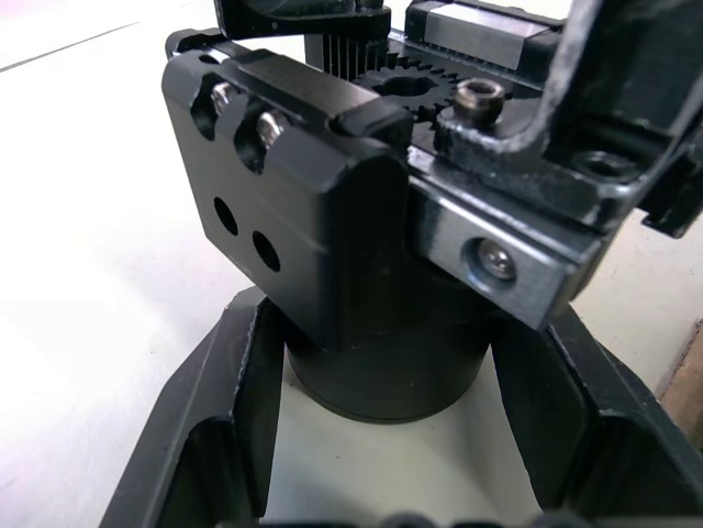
In this image, the depth of point x=211, y=213 is roughly 6.9 centimetres.
In this image, the depth of point x=308, y=374 is roughly 8.5 centimetres.
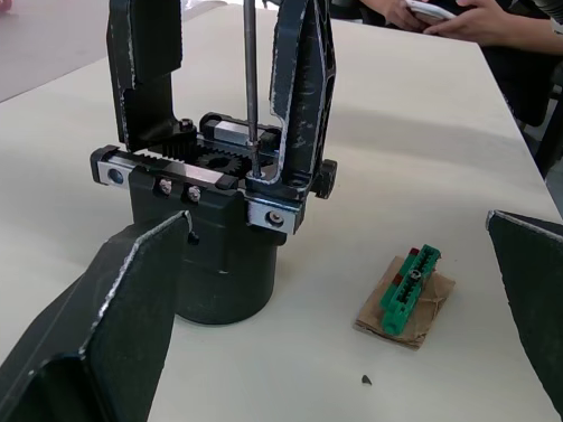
In this image, the depth of point x=321, y=253 is roughly 22.6 centimetres.
In this image, the depth of point x=274, y=252 is roughly 18.0 centimetres.
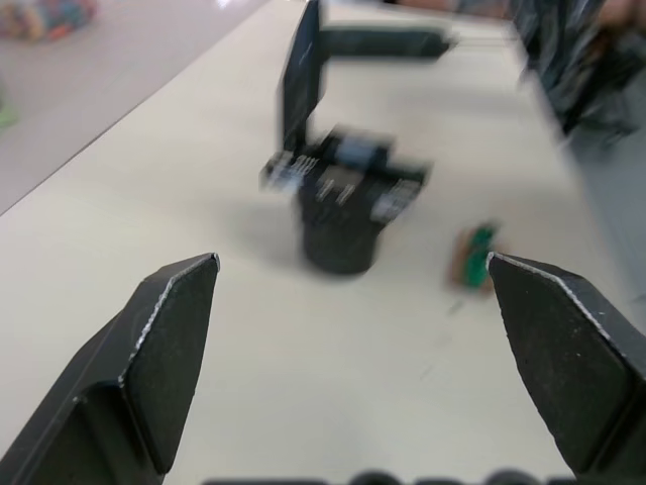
In this image, the depth of point x=374, y=236 is roughly 23.2 centimetres.
In this image, the depth of point x=405, y=180 is roughly 21.4 centimetres.
